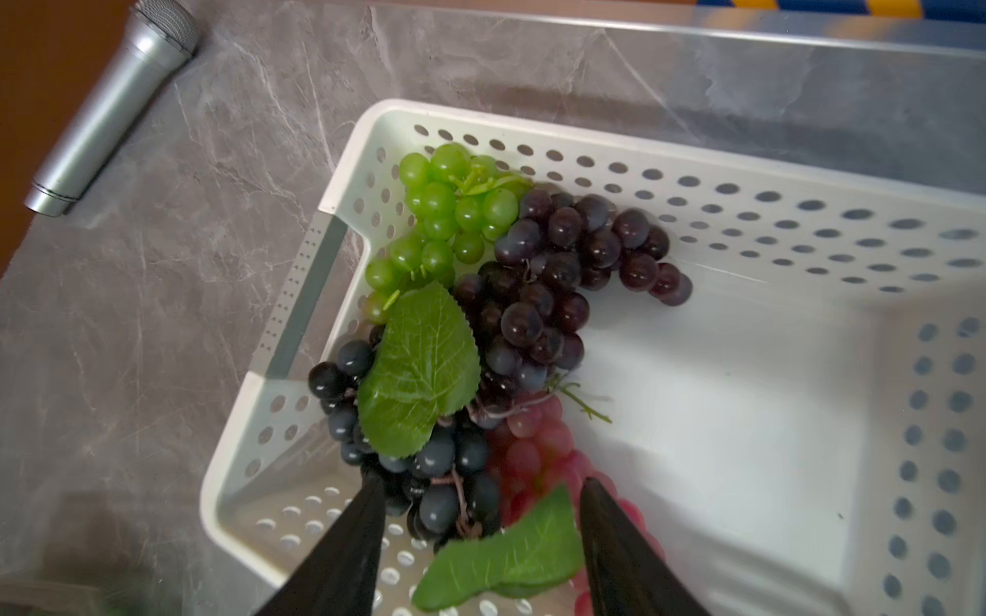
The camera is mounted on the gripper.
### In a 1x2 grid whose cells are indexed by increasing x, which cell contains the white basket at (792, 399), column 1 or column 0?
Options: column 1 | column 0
column 1

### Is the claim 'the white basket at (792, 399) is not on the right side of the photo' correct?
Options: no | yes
no

